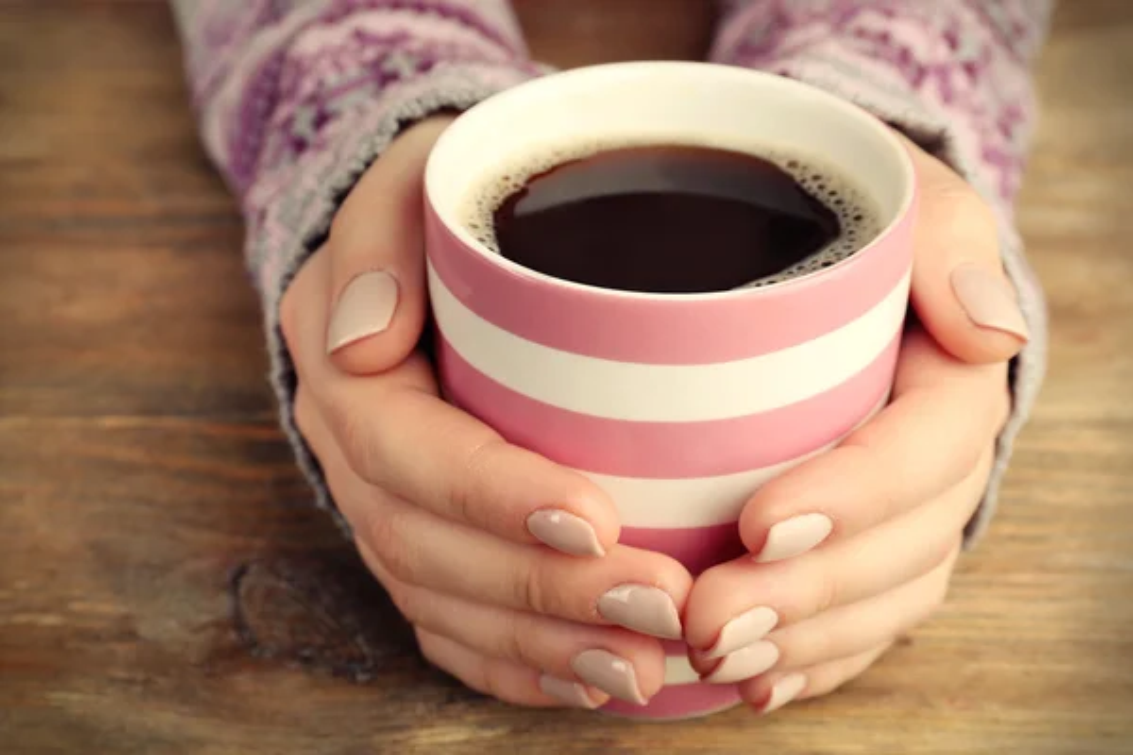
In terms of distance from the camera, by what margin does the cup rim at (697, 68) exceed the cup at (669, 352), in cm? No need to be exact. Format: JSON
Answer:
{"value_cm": 6}
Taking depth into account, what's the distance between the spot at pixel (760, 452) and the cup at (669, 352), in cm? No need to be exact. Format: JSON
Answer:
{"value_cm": 3}
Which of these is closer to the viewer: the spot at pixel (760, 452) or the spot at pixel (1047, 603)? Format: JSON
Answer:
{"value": "spot at pixel (760, 452)"}
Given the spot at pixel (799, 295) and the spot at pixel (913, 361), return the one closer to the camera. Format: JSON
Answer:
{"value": "spot at pixel (799, 295)"}
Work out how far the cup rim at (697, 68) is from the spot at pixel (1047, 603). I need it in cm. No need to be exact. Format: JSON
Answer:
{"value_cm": 13}
